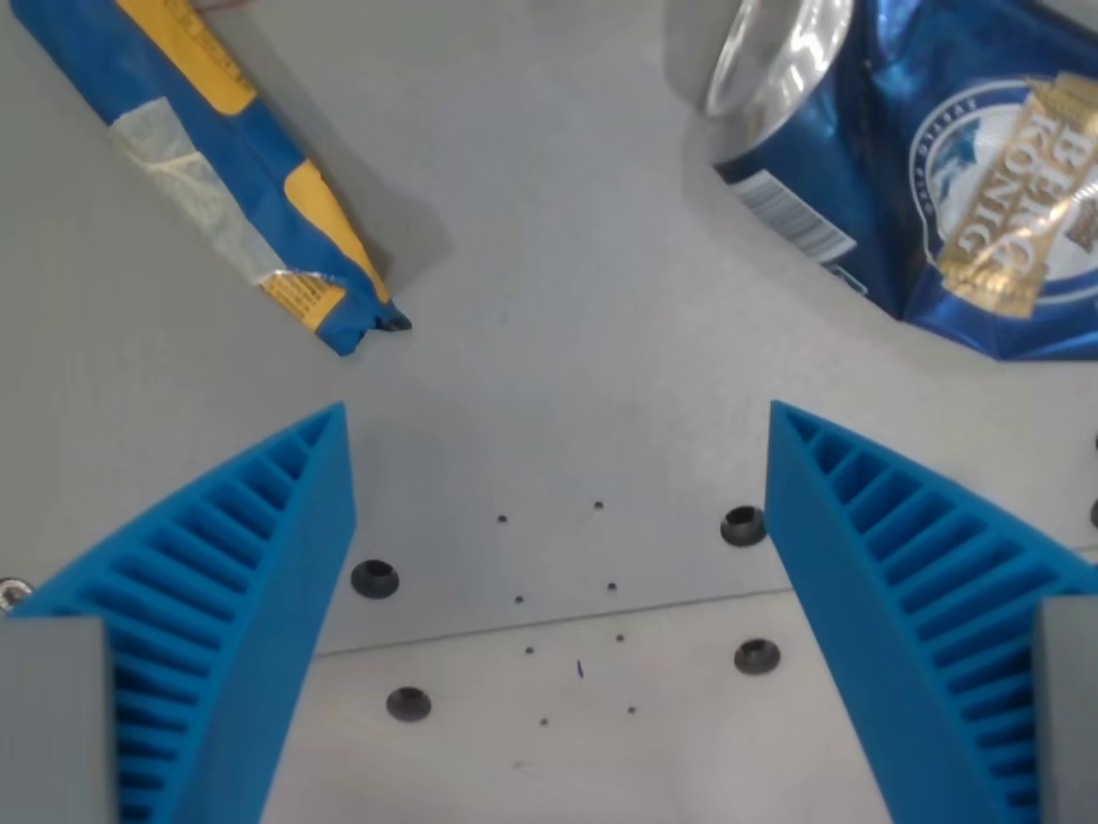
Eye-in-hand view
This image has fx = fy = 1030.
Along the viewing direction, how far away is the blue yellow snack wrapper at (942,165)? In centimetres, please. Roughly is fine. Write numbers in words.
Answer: Thirty centimetres
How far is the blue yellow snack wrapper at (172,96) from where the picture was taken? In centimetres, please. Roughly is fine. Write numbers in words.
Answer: Twenty-nine centimetres
